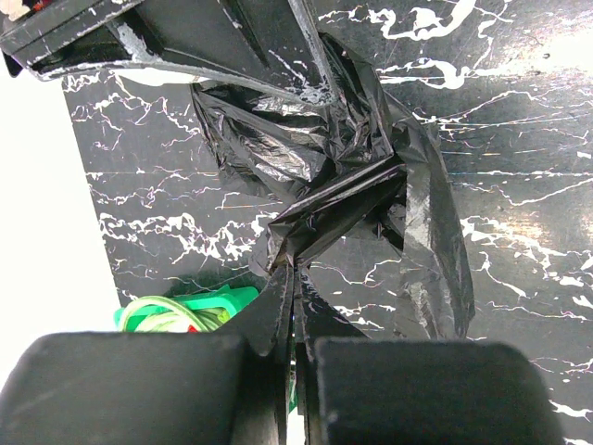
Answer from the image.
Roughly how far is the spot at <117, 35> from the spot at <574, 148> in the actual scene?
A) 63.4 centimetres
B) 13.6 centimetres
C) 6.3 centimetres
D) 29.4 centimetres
D

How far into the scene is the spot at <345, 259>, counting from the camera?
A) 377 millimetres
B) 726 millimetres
A

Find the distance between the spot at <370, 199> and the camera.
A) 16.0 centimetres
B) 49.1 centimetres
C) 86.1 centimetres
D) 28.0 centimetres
A

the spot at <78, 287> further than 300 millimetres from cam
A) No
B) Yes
B

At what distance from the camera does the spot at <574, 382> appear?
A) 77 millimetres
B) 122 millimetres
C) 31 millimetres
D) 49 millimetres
C

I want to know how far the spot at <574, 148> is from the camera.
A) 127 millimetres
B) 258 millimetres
B

